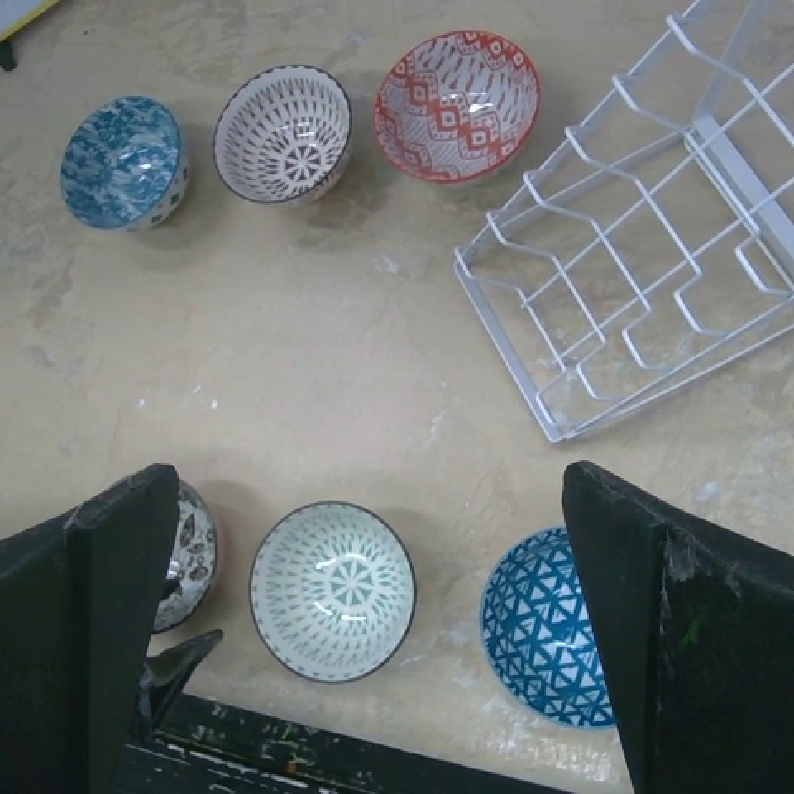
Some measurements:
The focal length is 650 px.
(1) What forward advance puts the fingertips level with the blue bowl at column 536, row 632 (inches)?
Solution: 2.7 in
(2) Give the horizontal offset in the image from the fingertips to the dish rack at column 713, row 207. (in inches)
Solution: Right 9.4 in
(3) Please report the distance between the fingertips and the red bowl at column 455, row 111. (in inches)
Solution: 17.2 in
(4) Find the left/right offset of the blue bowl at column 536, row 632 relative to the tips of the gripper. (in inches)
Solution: Right 4.3 in
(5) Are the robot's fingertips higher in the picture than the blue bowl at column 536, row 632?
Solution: Yes
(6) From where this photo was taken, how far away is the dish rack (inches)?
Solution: 17.7 in
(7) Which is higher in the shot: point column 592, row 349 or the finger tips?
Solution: Point column 592, row 349
